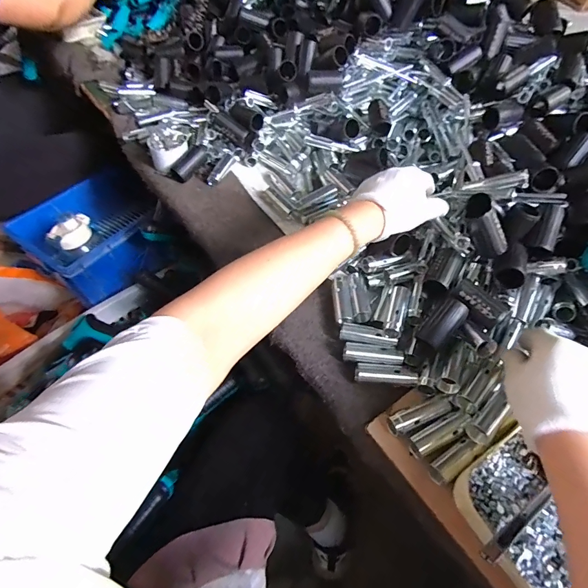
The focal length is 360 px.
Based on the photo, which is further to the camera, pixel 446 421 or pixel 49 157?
pixel 49 157

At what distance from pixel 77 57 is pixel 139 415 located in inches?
42.58

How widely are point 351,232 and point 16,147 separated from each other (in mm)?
1100

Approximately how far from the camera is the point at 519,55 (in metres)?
0.615

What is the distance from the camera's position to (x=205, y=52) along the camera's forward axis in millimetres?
789

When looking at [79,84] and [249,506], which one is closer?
[249,506]

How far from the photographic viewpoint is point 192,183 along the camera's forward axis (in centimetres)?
64.0

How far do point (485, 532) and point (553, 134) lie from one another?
0.552m

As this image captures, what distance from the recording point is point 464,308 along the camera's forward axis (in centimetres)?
41.7

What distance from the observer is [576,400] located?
0.945ft

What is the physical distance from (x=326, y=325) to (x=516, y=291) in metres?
0.239

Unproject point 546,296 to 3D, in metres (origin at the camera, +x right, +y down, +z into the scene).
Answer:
(0.320, 0.004, 0.459)

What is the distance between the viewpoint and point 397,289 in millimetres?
470

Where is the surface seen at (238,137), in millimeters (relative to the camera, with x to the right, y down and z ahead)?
(-102, -286, 661)

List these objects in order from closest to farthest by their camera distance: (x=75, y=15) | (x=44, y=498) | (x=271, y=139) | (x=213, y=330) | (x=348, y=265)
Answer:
(x=44, y=498) → (x=213, y=330) → (x=348, y=265) → (x=271, y=139) → (x=75, y=15)

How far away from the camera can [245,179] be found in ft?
2.156

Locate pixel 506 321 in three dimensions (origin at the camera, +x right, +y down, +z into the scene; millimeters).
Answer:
(255, 33, 435)

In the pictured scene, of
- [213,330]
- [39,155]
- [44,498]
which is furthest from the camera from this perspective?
[39,155]

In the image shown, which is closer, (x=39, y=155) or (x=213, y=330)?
(x=213, y=330)

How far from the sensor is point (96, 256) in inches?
30.84

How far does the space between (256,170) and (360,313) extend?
0.362 m

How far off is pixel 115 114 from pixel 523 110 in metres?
0.761

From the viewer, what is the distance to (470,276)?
1.527ft
